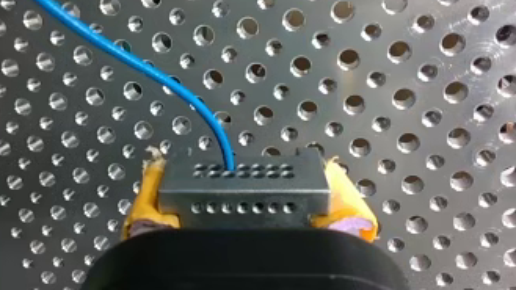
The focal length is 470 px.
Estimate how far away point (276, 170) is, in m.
0.120
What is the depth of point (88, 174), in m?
0.245
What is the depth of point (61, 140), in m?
0.240
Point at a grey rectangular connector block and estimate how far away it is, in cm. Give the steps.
Position in the image: (267, 195)
Opposite edges: (158, 191), (328, 187)
Apparent size = √((328 - 158)² + (191 - 187)²) = 170 px
Actual size ≈ 4.0 cm
Distance = focal length · actual size / apparent size = 470 · 4.0 / 170 = 11.1 cm
